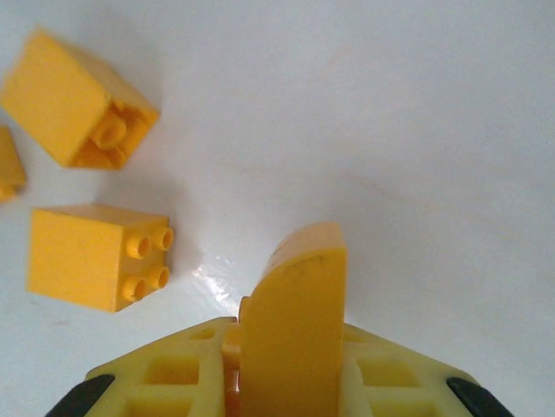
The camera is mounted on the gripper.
**Compute the depth of the surface at (35, 34) in camera coordinates. Give it in centimetres.**
I'd say 12.1cm.

**Is it the case that the surface at (474, 175) lies farther from the camera than the surface at (11, 137)? Reply YES or NO.**
NO

**Estimate depth: the surface at (297, 122). Give it in centimetres.**
13.5cm from the camera.

**Give me the range from the camera to the surface at (184, 353). Give it in centimetres.**
7.0cm, roughly.

**What distance is the surface at (150, 6) from the camera at, in centimetres?**
It's roughly 14.5cm from the lens.

**How far is the surface at (421, 245) from me, looking through this camera, in centimetres?**
Estimated at 12.9cm.

**How much is the distance from the surface at (150, 6) to the surface at (297, 122), in centimetres?**
About 7.9cm.

